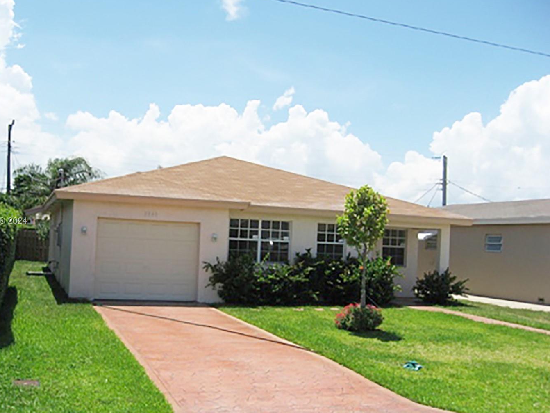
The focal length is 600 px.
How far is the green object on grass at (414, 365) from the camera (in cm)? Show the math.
Edge pixels: (403, 364), (423, 367)
Physical size ≈ 31.8 cm
Size in pixels = √((423 − 403)² + (367 − 364)²) = 20 px
Depth = focal length × physical size ÷ size in pixels = 600 × 31.8 ÷ 20 = 954.0 cm
